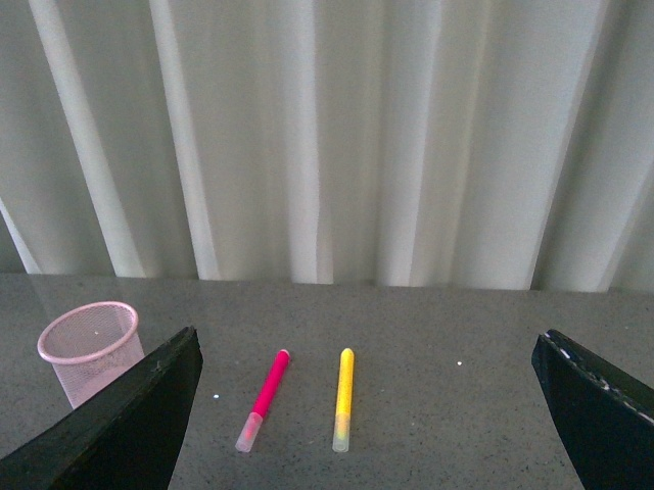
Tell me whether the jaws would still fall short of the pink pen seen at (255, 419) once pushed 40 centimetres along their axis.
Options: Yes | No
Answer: No
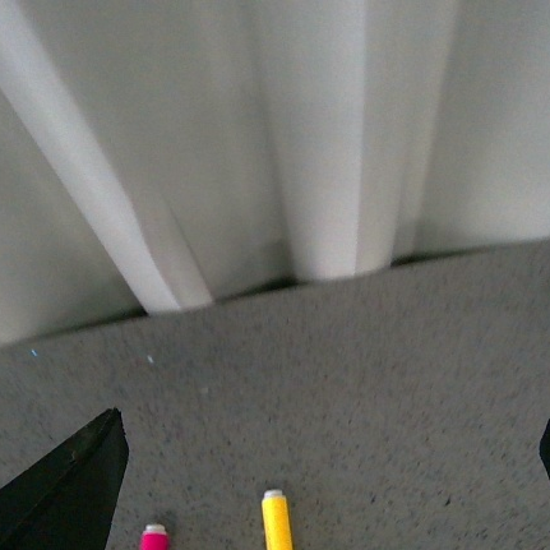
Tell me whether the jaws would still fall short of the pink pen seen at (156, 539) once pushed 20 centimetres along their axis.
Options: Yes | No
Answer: No
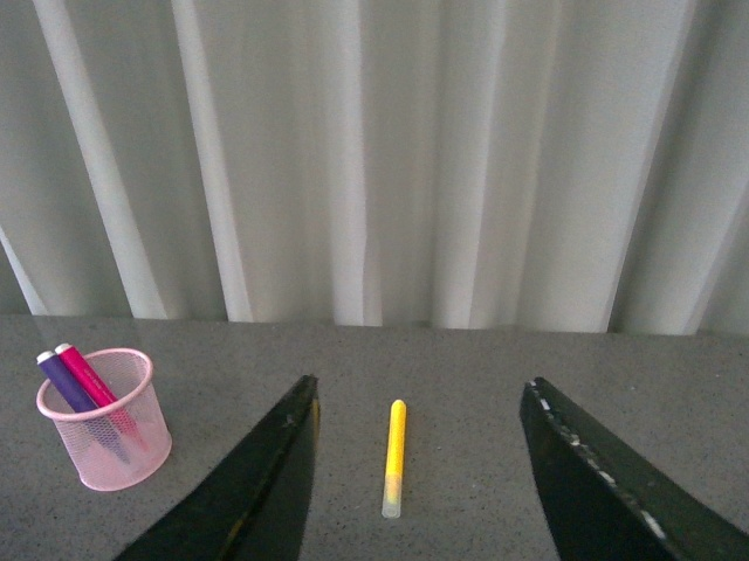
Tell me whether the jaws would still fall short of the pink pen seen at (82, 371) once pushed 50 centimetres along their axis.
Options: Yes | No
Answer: No
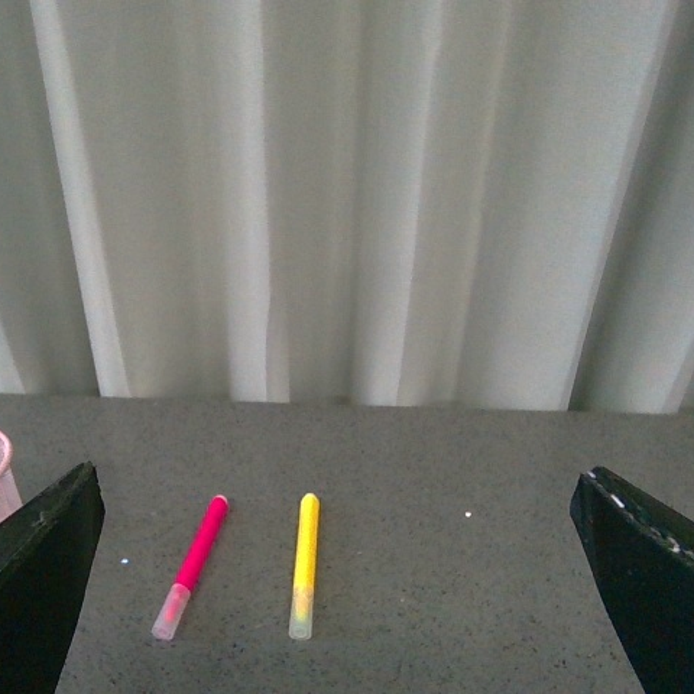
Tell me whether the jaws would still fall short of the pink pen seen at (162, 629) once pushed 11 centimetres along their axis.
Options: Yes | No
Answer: Yes
